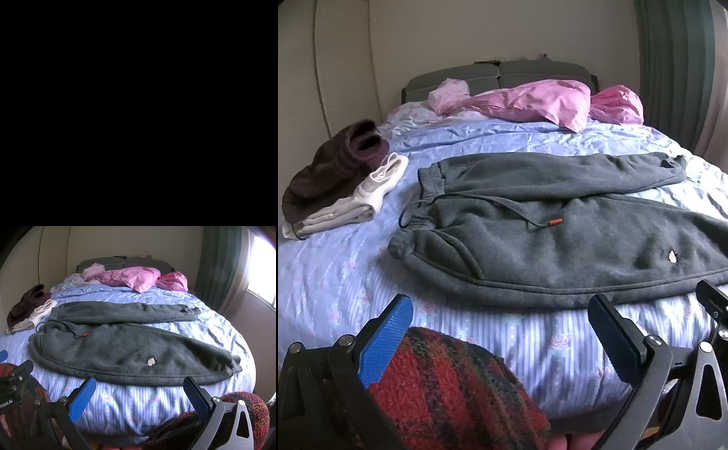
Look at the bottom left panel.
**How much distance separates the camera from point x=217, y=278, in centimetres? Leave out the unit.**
113.7

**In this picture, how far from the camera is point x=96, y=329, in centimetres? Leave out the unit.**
29.6

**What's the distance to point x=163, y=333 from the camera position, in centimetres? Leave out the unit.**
32.7

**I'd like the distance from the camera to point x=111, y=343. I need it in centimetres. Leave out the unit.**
27.9

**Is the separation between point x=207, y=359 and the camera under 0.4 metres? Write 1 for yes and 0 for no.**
1

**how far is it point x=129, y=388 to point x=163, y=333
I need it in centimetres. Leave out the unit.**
19.6

